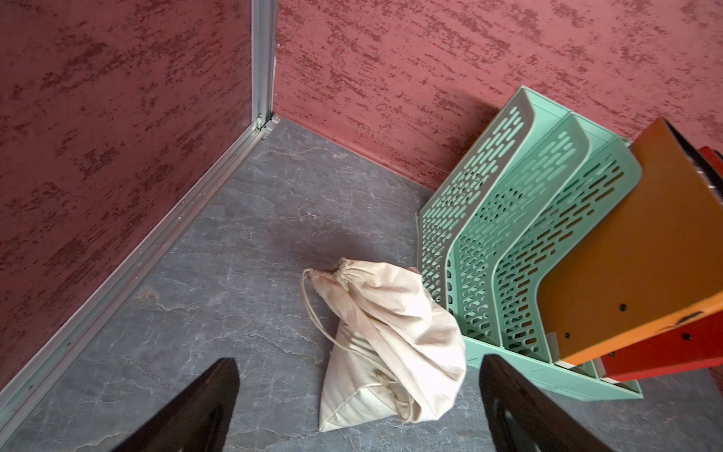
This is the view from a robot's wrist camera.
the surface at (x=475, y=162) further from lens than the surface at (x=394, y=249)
no
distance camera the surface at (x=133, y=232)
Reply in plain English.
The distance between the lens and the surface at (x=133, y=232) is 35.7 cm.
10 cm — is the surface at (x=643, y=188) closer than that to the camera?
no
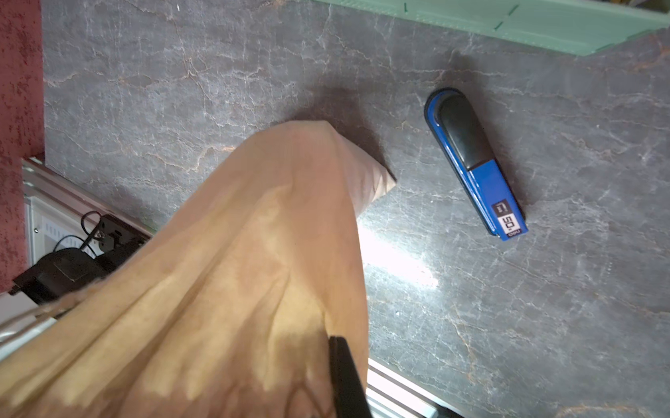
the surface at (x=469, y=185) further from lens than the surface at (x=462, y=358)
no
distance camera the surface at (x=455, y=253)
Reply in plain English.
The distance between the lens and the surface at (x=455, y=253) is 32.2 cm.
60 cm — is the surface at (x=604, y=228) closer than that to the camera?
yes
